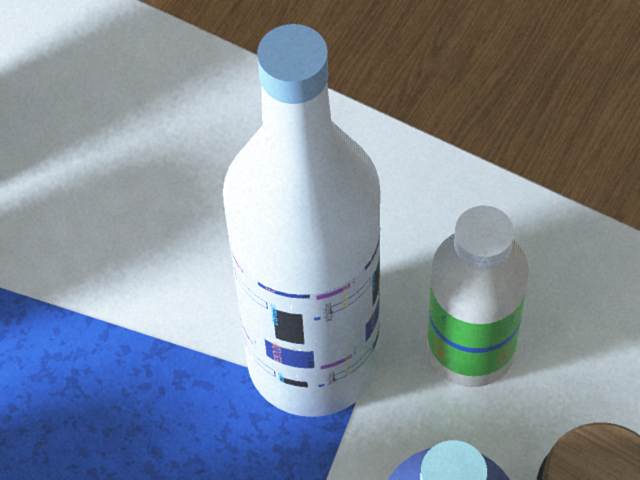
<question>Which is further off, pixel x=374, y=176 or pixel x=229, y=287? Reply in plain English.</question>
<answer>Pixel x=229, y=287 is the farther one.</answer>
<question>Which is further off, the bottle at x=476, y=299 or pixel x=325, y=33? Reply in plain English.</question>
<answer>Pixel x=325, y=33 is the farther one.</answer>
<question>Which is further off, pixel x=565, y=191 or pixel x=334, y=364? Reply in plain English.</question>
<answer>Pixel x=565, y=191 is the farther one.</answer>
